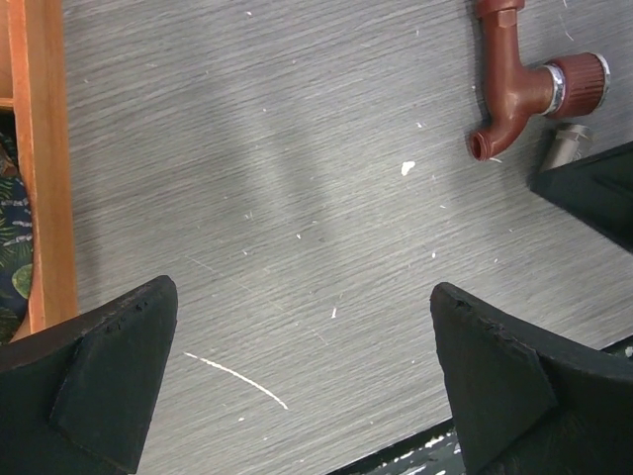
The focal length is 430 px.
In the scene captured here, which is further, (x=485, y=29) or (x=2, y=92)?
(x=485, y=29)

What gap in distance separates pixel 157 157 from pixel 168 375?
0.134 m

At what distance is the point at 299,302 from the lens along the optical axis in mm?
276

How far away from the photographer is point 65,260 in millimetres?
223

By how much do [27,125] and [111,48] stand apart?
0.231ft

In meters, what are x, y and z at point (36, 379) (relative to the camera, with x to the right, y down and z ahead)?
(-0.048, 0.024, 0.071)

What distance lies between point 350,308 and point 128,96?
18.5 centimetres

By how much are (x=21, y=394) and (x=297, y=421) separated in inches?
9.72

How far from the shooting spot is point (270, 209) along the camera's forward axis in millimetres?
261

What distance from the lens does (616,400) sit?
0.198 feet

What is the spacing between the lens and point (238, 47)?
24.0 centimetres

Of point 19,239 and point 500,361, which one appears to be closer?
point 500,361

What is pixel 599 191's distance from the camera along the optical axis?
232 millimetres

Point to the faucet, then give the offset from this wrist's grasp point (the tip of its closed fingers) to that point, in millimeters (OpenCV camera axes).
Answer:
(522, 83), offset (130, -112, 110)

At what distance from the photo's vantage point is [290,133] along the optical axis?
25.5cm

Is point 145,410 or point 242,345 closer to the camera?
point 145,410

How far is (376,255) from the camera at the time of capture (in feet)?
0.927

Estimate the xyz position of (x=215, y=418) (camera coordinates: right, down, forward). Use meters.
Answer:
(-0.066, 0.118, 0.277)
